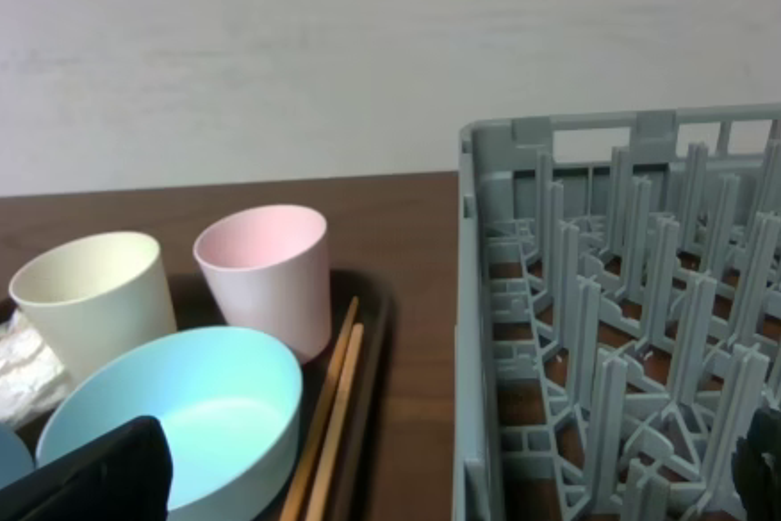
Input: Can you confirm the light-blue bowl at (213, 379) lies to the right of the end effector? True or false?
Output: False
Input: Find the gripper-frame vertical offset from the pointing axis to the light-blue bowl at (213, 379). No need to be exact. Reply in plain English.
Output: It's 135 mm down in the gripper's frame.
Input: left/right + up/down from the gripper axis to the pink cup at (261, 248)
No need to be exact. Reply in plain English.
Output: Move the gripper 121 mm to the left and 83 mm down.
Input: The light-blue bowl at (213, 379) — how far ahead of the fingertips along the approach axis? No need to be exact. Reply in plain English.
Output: 202 mm or so.
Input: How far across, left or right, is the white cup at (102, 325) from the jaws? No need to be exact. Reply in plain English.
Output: 184 mm to the left, roughly.
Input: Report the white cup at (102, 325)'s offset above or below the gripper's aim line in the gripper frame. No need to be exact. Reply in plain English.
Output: Shift 92 mm down.
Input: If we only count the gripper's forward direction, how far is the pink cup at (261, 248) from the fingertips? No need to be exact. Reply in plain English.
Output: Around 271 mm to go.
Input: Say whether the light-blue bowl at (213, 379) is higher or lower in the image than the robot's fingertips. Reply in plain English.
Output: In the image, the light-blue bowl at (213, 379) appears higher than the robot's fingertips.
